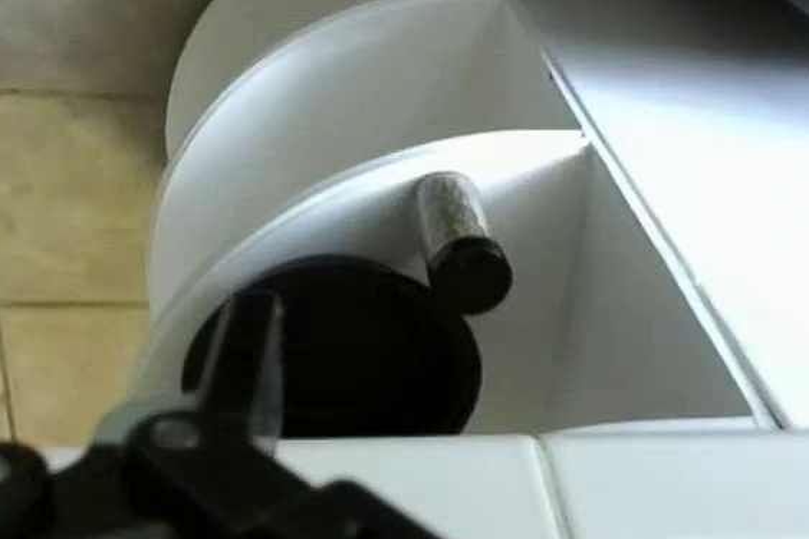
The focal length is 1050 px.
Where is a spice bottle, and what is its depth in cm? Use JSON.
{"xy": [460, 242], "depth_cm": 55.9}
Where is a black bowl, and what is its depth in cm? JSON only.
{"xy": [371, 361], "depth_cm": 69.0}
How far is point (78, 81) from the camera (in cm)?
123.6
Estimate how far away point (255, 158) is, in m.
0.91
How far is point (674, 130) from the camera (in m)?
0.65
